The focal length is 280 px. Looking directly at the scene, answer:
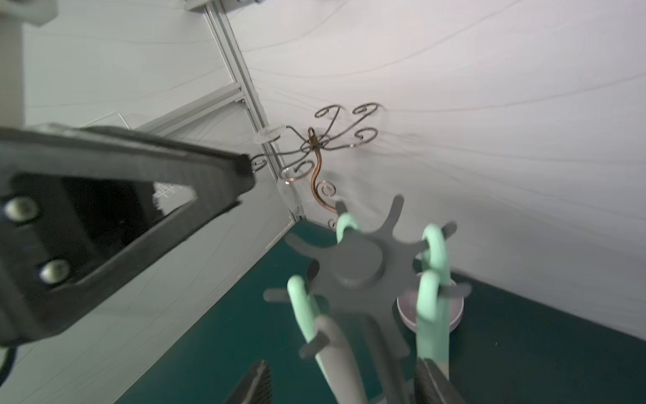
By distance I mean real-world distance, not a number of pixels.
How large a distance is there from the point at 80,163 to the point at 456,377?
0.541 m

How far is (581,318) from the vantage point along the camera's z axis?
0.462 m

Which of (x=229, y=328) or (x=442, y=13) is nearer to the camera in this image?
(x=442, y=13)

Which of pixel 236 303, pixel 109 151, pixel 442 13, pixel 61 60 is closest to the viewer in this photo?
pixel 109 151

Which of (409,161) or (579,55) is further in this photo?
(409,161)

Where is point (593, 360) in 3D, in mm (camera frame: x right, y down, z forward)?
(424, 232, 411)

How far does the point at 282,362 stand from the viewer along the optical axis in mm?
552

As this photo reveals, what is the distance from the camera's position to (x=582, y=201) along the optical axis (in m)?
0.386

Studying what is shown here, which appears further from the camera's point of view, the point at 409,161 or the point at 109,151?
the point at 409,161

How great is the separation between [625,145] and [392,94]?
312 mm

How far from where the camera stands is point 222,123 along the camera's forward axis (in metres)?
0.703

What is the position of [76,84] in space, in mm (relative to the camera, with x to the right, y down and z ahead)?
(-427, -188, 524)

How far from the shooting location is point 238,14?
632mm

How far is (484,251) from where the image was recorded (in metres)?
0.543

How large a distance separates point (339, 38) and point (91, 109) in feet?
1.517

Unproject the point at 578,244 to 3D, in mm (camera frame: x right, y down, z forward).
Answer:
(397, 62, 416)

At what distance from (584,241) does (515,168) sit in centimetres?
14.4

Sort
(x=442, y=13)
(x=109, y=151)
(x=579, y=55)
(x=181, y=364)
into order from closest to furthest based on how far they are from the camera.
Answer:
(x=109, y=151)
(x=579, y=55)
(x=442, y=13)
(x=181, y=364)

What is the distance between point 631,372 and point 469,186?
0.343 meters

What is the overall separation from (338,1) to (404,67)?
14.5 centimetres

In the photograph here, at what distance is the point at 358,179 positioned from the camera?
660 mm

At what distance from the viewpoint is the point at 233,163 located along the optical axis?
0.118 metres

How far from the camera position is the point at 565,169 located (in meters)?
0.383
